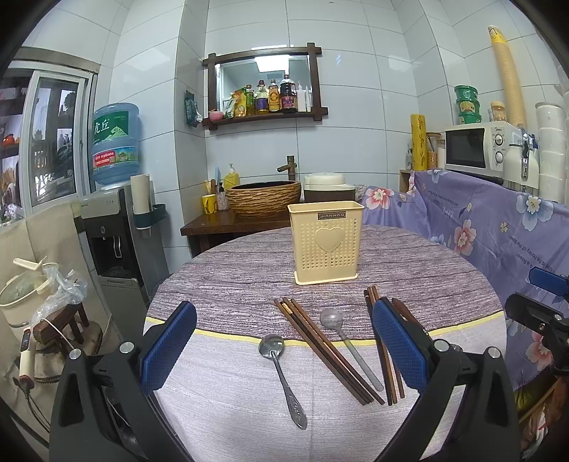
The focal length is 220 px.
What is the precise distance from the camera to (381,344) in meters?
0.259

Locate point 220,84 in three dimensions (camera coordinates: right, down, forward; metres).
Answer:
(-0.431, -1.023, 1.139)

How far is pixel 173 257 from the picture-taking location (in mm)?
1089

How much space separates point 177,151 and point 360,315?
104.6 cm

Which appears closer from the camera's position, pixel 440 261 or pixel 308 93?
pixel 440 261

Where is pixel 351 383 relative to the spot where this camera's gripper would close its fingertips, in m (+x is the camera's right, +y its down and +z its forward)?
(0.079, 0.138, 0.079)

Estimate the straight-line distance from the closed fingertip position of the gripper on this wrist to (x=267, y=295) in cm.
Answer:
29.4

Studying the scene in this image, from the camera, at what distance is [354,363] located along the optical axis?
0.240 metres

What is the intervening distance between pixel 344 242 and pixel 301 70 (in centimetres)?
130.0

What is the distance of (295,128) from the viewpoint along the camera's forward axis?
123.5cm

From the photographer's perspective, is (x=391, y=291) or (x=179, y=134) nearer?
(x=391, y=291)

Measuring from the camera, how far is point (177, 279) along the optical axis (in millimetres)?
471

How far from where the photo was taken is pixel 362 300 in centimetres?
37.2

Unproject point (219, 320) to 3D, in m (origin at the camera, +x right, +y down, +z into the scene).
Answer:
(-0.113, 0.141, 0.343)

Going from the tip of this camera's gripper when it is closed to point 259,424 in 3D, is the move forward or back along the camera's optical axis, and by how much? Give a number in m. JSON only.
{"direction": "forward", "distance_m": 0.037}

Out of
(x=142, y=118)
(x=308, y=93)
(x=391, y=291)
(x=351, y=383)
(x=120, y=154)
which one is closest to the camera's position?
(x=351, y=383)

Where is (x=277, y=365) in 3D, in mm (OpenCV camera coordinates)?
(-10, 164, 248)

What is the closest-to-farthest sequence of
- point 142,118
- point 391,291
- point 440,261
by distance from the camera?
point 391,291 < point 440,261 < point 142,118

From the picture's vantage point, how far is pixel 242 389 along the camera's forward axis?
0.214 metres

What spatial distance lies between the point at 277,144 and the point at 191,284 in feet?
3.552

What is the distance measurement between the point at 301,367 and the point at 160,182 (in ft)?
3.483

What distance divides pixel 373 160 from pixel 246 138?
832mm

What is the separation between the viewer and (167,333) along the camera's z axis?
0.246 feet

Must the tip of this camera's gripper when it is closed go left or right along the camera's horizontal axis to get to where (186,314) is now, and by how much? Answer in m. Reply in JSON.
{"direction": "left", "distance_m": 0.048}

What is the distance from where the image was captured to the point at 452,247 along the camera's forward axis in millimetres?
740

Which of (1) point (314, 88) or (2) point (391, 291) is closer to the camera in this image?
(2) point (391, 291)

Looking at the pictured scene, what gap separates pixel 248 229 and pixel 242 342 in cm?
69.4
